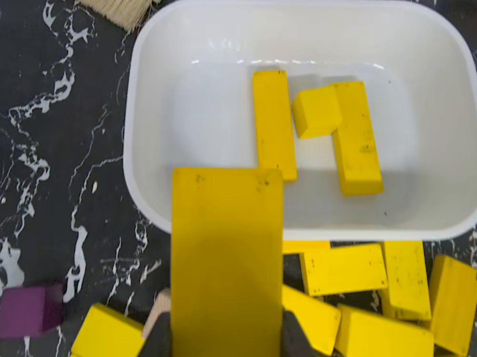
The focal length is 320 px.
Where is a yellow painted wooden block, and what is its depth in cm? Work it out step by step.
Location: (339, 270)
Edge pixels: (302, 274), (384, 265)
Apparent size = √((384 − 302)² + (274 − 265)²) = 82 px
Real size ≈ 6.2 cm
Distance from the camera = focal length × real size / apparent size = 320 × 6.2 / 82 = 24.2 cm
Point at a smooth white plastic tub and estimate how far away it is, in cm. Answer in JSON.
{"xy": [390, 44], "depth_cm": 26.3}
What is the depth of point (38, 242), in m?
0.254
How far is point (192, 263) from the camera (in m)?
0.086
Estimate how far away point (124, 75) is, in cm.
29.2
